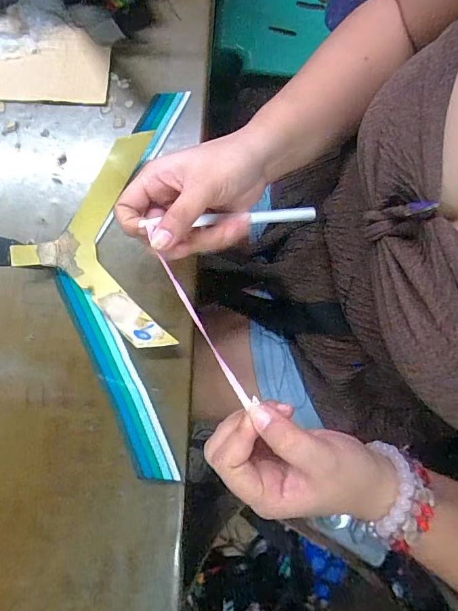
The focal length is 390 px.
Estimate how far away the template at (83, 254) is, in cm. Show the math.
Endpoints: (144, 131), (144, 350)
Actual size ~ 19.0 cm
Size in pixels = 350 - 131 = 219 px
Distance = focal length * actual size / size in pixels = 390 * 19.0 / 219 = 33.8 cm
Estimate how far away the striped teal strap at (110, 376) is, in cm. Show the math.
Endpoints: (66, 274), (156, 481)
Actual size ~ 19.2 cm
Size in pixels = sqrt((156 - 66)**2 + (481 - 274)**2) = 226 px
Distance = focal length * actual size / size in pixels = 390 * 19.2 / 226 = 33.1 cm
